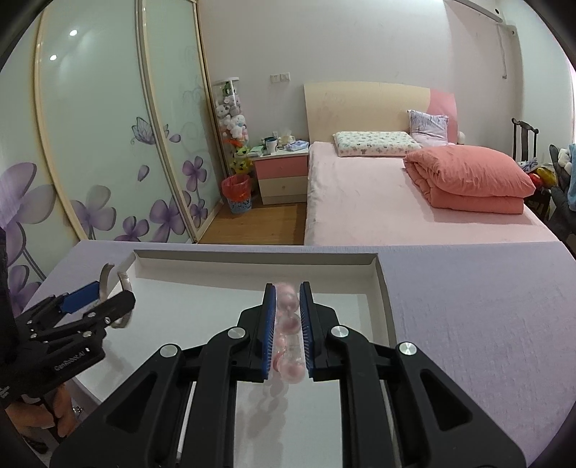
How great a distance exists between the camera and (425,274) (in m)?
0.22

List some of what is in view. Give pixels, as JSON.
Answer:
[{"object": "bangle", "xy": [104, 277]}, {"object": "pink bead bracelet", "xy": [288, 324]}]

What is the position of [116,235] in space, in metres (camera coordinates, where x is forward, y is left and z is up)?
(0.906, 0.889, -0.007)

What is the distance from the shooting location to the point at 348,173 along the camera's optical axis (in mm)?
1255

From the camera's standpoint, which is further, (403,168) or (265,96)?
(265,96)

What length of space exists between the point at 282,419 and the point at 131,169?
1.34 meters

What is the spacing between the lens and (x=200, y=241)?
1688 millimetres

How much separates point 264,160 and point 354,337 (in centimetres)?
182.5

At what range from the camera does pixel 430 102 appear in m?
1.47

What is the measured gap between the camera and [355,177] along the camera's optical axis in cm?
120.4

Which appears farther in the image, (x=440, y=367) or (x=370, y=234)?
(x=370, y=234)

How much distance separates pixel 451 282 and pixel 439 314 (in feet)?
0.18

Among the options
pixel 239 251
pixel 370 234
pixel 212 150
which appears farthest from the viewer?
pixel 212 150

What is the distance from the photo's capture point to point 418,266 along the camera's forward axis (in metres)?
0.23

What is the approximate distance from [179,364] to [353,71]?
217.1 cm

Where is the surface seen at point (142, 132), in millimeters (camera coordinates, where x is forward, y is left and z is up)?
(1043, 890, 620)

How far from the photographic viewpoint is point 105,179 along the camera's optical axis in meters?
0.82

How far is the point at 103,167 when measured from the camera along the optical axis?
79.2 centimetres
